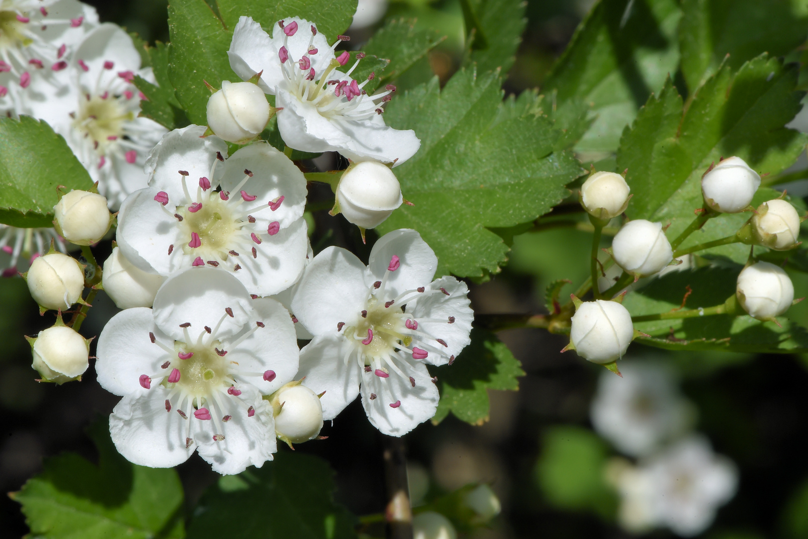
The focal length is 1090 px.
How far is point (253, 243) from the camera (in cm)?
9.6
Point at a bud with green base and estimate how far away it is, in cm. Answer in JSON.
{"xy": [296, 413], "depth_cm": 9.1}
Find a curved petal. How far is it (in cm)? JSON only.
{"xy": [202, 303], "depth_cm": 9.3}
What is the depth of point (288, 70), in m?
0.097
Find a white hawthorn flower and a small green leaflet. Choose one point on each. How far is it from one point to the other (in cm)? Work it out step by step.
White hawthorn flower: at (197, 373), depth ~ 9.7 cm
Small green leaflet: at (475, 168), depth ~ 10.8 cm
Offset across the image ~ 3.2 cm
Depth offset = 10.8 - 9.7 = 1.1 cm
Total distance = sqrt(offset across the image**2 + depth offset**2) = sqrt(3.2**2 + 1.1**2) = 3.4 cm
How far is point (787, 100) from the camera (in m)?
0.109
